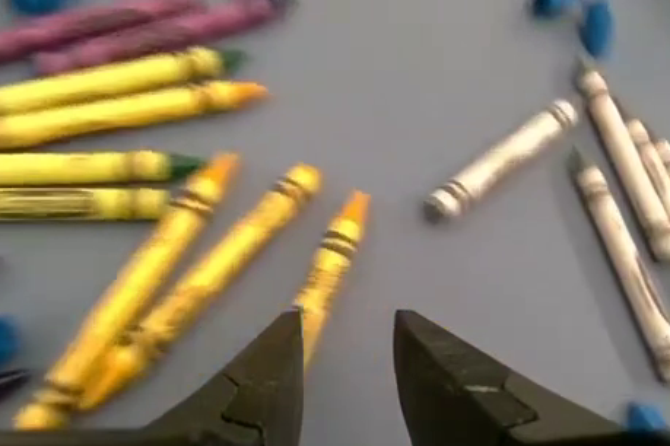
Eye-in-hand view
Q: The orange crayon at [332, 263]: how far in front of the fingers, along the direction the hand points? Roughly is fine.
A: 3 centimeters
